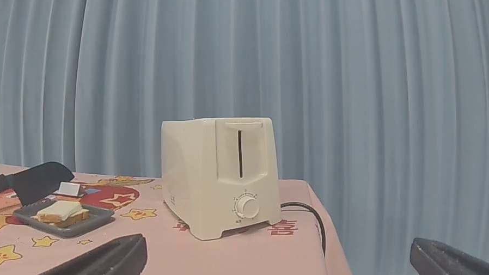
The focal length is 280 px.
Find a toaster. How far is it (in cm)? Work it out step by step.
Location: (220, 178)
Opposite edges: (217, 118), (224, 232)
Apparent size = sqrt((224 - 217)^2 + (232 - 118)^2) = 114 px
Actual size ≈ 15.4 cm
Depth = focal length * actual size / apparent size = 280 * 15.4 / 114 = 37.8 cm
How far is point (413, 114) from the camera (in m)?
1.21
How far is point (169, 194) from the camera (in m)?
0.46
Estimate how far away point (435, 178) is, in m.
1.20
